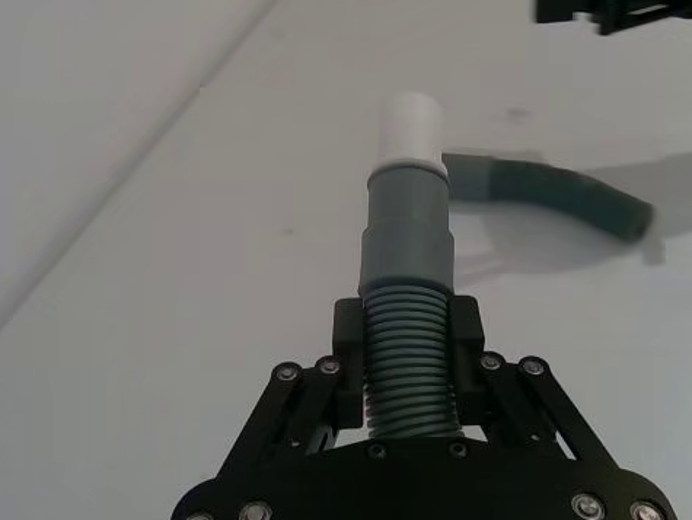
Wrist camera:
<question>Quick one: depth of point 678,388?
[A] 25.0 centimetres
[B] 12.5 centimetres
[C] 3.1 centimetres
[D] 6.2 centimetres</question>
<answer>A</answer>
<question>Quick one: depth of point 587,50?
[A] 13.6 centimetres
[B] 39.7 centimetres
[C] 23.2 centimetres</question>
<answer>B</answer>
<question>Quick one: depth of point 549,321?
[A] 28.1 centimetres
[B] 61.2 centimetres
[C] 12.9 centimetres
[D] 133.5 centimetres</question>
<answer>A</answer>
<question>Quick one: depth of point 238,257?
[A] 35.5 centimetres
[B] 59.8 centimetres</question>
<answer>A</answer>
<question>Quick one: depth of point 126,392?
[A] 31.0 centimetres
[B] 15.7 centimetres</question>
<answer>A</answer>
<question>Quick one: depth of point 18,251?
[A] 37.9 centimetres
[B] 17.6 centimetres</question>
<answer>A</answer>
